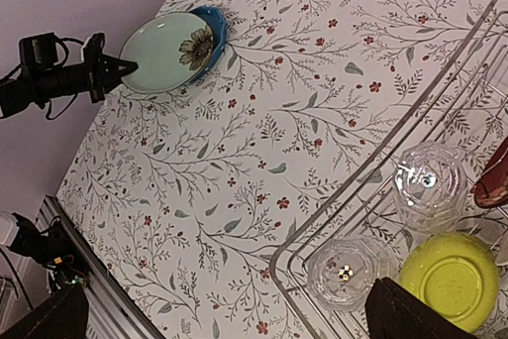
quick one: in the image, would the rack at (483, 89) go down or up to get to the lime bowl at (451, 272)?
Down

right or left: which way should the lime bowl at (451, 272) be moved, in this photo, to come into line with the gripper?
Left

Sideways direction to move the gripper toward the rack at (483, 89)?
Right

After a forward step of 20 cm, would the gripper's fingertips sit short of the rack at (483, 89)? Yes or no?
Yes

Would 16 cm of travel straight ahead put the fingertips further forward than the lime bowl at (451, 272)? Yes or no?
Yes

